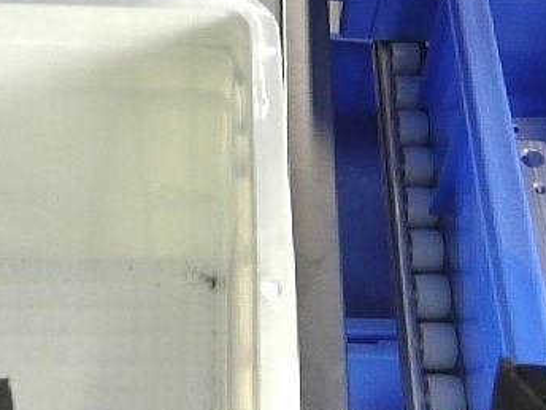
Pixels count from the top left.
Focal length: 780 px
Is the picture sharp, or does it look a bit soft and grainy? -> It looks a bit soft and grainy, though the main shapes are still clear.
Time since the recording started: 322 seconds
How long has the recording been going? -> The recording has been going for 322 seconds.
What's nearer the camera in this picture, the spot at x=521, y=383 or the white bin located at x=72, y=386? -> the spot at x=521, y=383
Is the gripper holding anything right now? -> No, nothing can be seen held in the gripper.
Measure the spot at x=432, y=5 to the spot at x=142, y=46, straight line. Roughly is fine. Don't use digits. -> three hundred thirty-two millimetres
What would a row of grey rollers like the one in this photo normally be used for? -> Helping things slide or roll along
